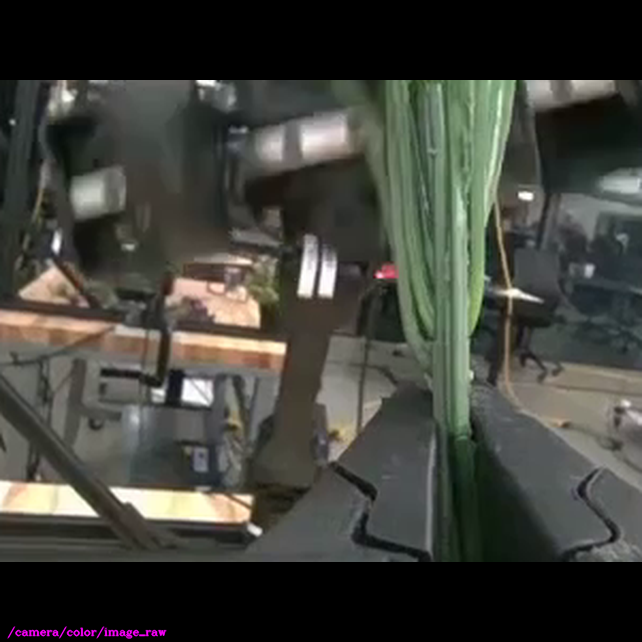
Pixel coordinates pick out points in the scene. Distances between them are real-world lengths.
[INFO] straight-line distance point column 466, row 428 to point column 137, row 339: 66.1 in
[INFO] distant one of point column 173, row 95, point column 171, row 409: point column 171, row 409
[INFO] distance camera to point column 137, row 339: 67.3 in
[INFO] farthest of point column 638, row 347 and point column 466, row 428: point column 638, row 347
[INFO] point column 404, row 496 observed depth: 2.7 in
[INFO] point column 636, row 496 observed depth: 2.6 in
